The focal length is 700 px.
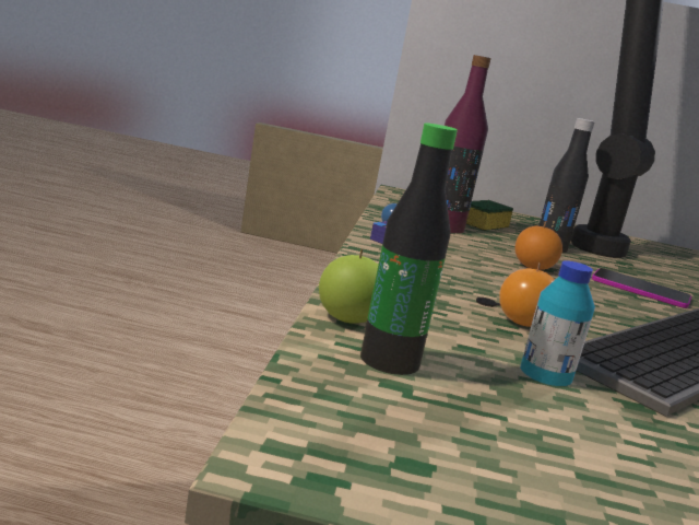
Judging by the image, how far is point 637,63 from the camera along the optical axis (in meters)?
1.216

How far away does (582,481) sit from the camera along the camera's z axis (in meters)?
0.547

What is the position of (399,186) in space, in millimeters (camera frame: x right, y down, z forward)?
(110, -168, 1561)

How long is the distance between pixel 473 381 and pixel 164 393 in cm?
156.4

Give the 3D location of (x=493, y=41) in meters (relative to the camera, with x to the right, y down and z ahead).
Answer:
(0.295, -0.455, 1.449)

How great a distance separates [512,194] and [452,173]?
0.365m

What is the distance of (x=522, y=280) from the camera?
0.831m

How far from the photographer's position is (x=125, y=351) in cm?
227.2

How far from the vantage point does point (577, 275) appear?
68.5cm

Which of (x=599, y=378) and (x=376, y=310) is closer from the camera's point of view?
(x=376, y=310)

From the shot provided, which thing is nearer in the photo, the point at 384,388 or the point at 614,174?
the point at 384,388

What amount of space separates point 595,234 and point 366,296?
704 millimetres

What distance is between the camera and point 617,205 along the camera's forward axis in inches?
50.06

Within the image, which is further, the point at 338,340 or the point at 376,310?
the point at 338,340

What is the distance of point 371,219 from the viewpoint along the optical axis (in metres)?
1.234

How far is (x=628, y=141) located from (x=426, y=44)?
474 millimetres

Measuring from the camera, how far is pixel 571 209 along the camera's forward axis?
122.0cm
